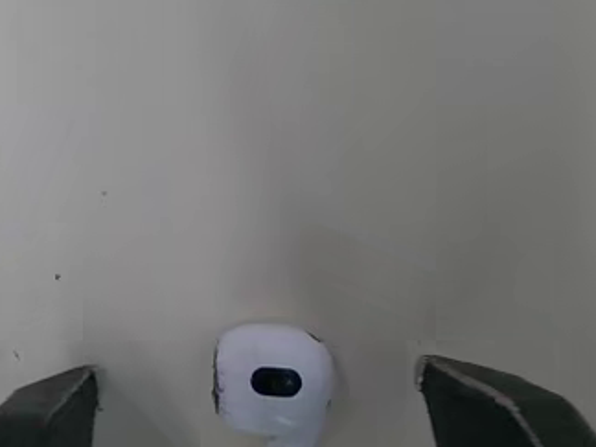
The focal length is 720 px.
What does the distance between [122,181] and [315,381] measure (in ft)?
0.122

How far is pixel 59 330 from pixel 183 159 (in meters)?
0.030

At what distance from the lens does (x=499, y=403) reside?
0.079 m

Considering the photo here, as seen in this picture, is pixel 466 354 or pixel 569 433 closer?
pixel 569 433

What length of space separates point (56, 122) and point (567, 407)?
0.226 ft

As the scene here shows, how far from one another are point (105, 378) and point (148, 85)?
0.133 ft

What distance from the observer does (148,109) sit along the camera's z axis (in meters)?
0.092

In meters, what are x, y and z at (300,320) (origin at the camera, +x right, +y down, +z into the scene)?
(0.000, 0.014, 0.100)

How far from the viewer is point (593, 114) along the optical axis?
0.327 feet

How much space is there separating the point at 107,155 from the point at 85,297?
20 millimetres

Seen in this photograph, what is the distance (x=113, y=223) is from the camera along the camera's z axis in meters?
0.095

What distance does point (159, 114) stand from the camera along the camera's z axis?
3.65 inches

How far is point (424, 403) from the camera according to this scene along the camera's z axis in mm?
104

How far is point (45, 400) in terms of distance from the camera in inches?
3.07

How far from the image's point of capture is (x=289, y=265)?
0.323 feet

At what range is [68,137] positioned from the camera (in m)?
0.092

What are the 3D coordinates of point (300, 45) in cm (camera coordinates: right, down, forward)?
(0.0, -2.2, 9.3)

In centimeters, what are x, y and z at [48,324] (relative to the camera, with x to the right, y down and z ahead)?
(-3.5, 1.4, 9.7)
